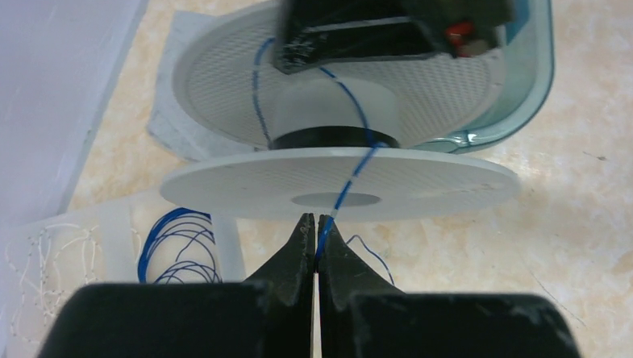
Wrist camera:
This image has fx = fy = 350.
What's the z-distance of the spool located at 237,182 from the camera?
A: 5.6 cm B: 15.5 cm C: 9.3 cm D: 25.7 cm
Answer: B
Find which of pixel 357,22 and pixel 533,24 lies farther from the camera.
A: pixel 357,22 B: pixel 533,24
Answer: B
What's the depth to pixel 407,109?
A: 11.4 cm B: 20.1 cm C: 35.6 cm D: 63.1 cm
Answer: B
